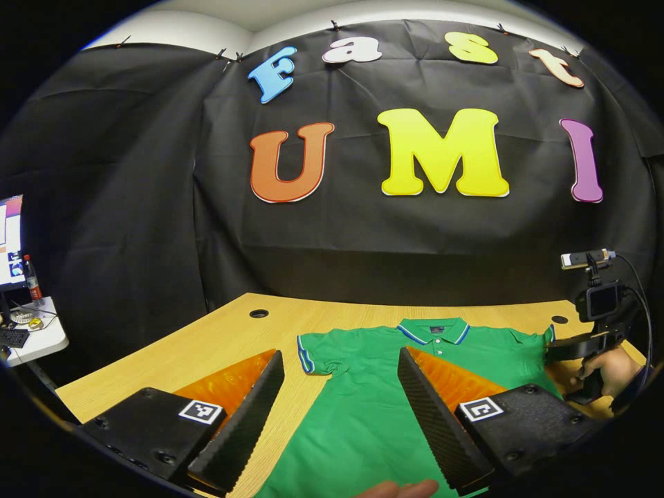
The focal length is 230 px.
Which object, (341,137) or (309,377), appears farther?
(341,137)

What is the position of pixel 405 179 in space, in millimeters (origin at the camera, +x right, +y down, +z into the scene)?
(186, -204, 521)

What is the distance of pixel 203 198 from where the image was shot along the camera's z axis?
2.289 ft

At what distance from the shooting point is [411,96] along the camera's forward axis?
0.459 m

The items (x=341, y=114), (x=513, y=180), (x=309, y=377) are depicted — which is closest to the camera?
(x=309, y=377)

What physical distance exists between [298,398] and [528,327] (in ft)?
1.713

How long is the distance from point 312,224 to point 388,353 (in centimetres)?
42.0

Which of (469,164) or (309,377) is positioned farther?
(469,164)

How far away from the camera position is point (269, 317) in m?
0.527

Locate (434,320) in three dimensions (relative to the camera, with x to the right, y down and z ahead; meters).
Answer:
(0.242, 0.194, 0.462)

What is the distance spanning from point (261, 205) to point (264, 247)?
5.77 inches

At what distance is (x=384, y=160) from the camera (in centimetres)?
53.9

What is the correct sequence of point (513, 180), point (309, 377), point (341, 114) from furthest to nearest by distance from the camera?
point (341, 114)
point (513, 180)
point (309, 377)

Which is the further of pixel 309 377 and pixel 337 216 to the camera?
pixel 337 216

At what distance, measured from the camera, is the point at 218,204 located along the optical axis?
68.0cm

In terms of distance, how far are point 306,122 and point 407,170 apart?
355mm

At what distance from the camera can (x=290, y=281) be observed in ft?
2.151

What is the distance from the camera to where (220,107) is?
628 mm

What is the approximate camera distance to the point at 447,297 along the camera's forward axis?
530 millimetres

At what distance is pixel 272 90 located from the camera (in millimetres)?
581

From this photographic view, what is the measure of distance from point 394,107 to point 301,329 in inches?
27.65

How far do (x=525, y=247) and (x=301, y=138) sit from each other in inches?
28.86

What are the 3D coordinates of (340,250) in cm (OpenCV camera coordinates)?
(2.3, 0.5, 59.6)
